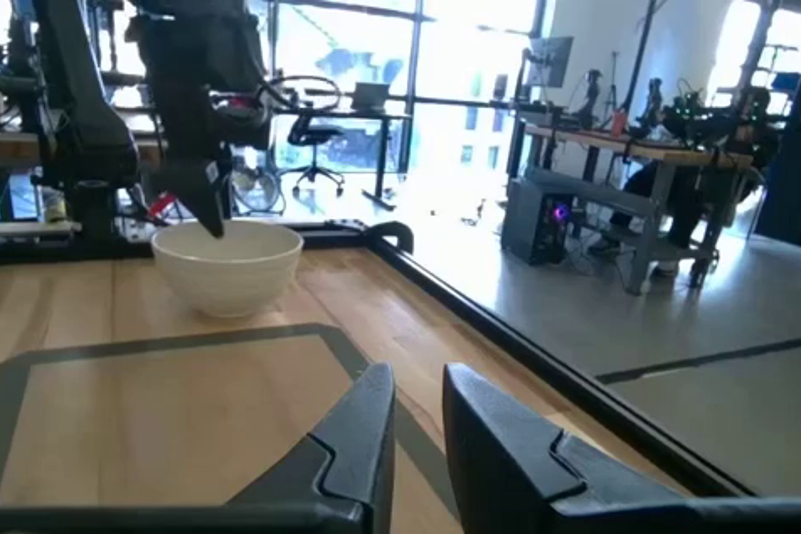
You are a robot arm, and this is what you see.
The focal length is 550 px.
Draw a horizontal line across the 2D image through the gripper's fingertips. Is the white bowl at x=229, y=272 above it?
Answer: Yes.
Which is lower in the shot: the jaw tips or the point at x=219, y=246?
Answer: In the shot, the jaw tips appear lower than the point at x=219, y=246.
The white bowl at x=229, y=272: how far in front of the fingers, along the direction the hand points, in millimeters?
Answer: The remaining forward travel before the fingers are even with the white bowl at x=229, y=272 is 389 mm.
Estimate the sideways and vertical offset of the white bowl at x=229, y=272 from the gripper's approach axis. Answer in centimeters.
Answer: The sideways and vertical offset from the gripper's axis to the white bowl at x=229, y=272 is 14.9 cm left and 10.1 cm down.
